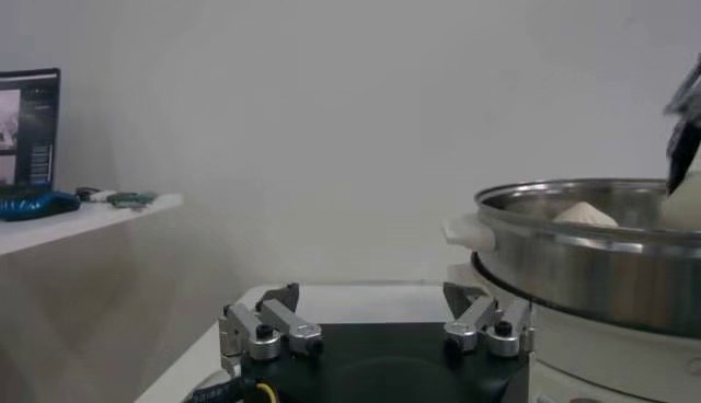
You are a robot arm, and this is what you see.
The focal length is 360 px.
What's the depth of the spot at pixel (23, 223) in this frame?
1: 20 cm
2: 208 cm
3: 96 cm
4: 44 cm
4
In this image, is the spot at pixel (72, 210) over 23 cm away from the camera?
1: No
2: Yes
2
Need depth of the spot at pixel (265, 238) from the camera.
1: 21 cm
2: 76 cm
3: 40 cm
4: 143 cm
2
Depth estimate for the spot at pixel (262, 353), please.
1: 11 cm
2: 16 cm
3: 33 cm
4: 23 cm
2
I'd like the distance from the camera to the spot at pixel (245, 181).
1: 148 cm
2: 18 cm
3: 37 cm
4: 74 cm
4
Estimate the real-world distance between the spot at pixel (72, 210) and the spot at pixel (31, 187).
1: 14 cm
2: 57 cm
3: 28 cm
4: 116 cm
1
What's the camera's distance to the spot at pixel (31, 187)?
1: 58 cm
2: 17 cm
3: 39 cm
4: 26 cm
1
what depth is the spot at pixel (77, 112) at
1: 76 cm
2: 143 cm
1
